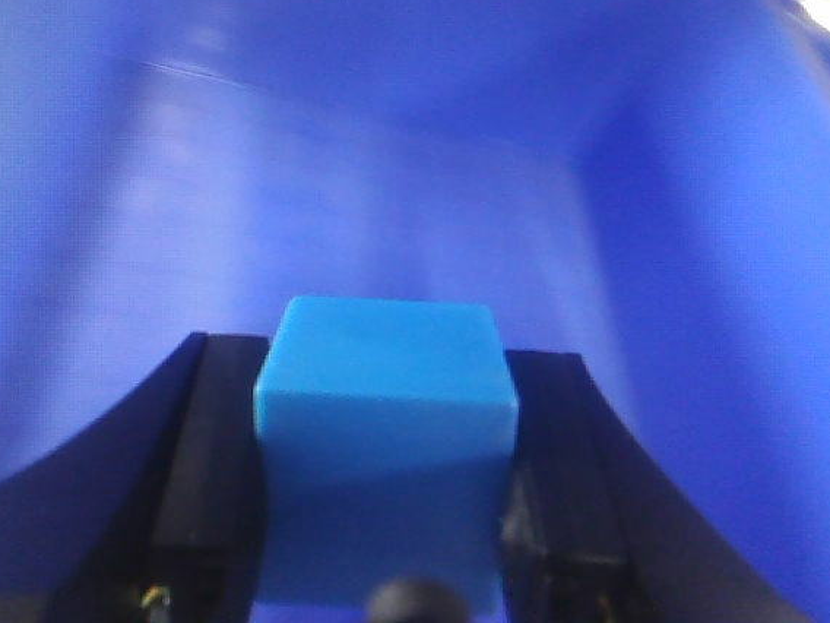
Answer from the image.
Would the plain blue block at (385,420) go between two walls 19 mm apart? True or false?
false
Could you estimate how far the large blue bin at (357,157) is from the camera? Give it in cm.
approximately 44.2 cm
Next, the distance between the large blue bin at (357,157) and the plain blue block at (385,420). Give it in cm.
approximately 35.8 cm
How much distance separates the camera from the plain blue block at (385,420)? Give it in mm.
approximately 92 mm
